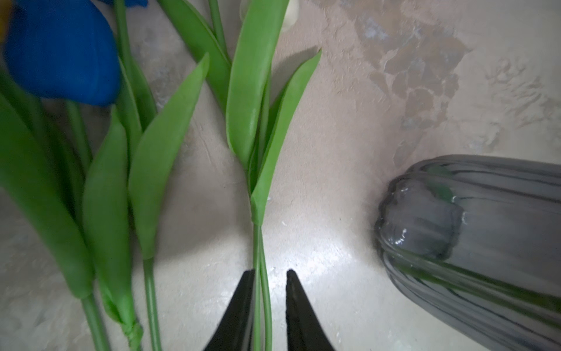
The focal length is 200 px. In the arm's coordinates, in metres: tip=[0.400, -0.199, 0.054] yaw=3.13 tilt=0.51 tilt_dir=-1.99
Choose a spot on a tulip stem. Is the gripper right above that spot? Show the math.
Tulip stem: pixel (258, 243)
Spot straight below the gripper: (256, 254)
Gap right in the image ≈ 0.001 m
Gap up in the image ≈ 0.007 m
Image right, in the arm's axes = (cos(yaw), sin(yaw)) = (cos(3.13), sin(3.13)) = (-1.000, 0.012)
Image up, in the arm's axes = (-sin(yaw), cos(yaw)) = (-0.012, -1.000)
Move = gap right × image right + gap up × image up = 0.001 × (-1.000, 0.012) + 0.007 × (-0.012, -1.000) = (-0.001, -0.007) m
Target = tip + move = (0.400, -0.199) + (-0.001, -0.007) = (0.399, -0.206) m
Length of the move = √((-0.001)² + (-0.007)²) = 0.007 m
Lined up (within 0.02 m)? 0.007 < 0.02, so yes
